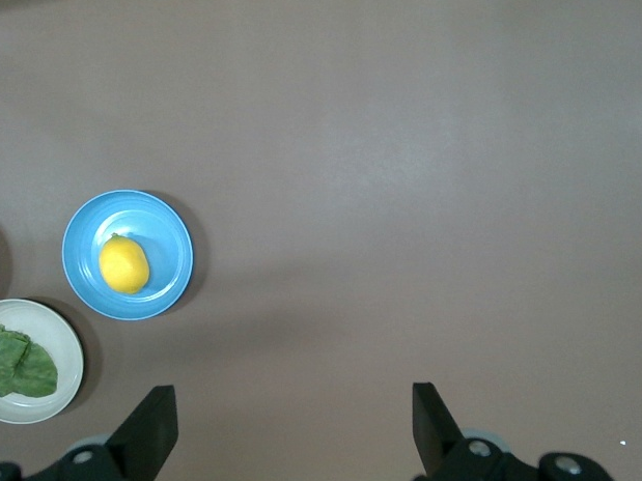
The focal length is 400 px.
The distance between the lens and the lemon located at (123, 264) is 56.5 cm.
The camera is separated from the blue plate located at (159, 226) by 61.2 cm.
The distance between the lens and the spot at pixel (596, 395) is 63.4 cm.
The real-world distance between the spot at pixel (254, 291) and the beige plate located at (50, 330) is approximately 32.8 cm.
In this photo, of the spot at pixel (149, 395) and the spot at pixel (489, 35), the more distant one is the spot at pixel (489, 35).
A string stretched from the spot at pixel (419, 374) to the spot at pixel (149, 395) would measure 56.5 cm.
